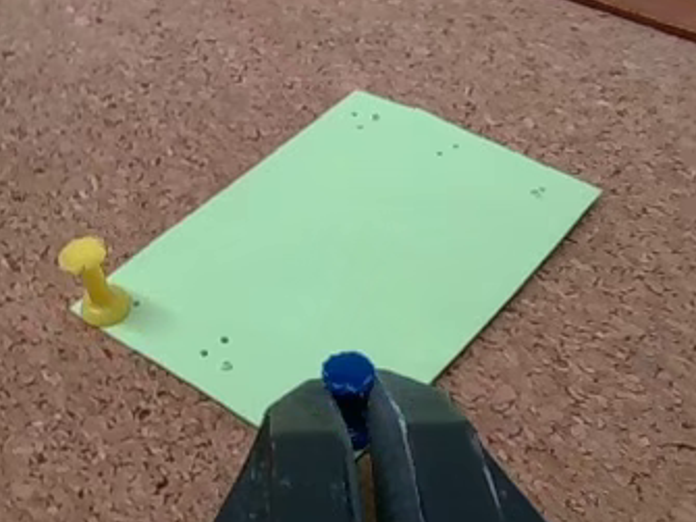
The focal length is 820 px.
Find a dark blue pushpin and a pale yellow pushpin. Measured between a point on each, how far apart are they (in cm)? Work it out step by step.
Dark blue pushpin: at (345, 375), depth: about 9.8 cm
Pale yellow pushpin: at (94, 281), depth: about 11.8 cm
Gap across the image: about 3.6 cm
Depth gap = 11.8 - 9.8 = 2.0 cm
Total distance = sqrt(gap across the image^2 + depth gap^2) = sqrt(3.6^2 + 2.0^2) = 4.1 cm
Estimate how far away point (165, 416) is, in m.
0.112
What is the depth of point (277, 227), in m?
0.136
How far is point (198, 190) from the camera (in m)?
0.145
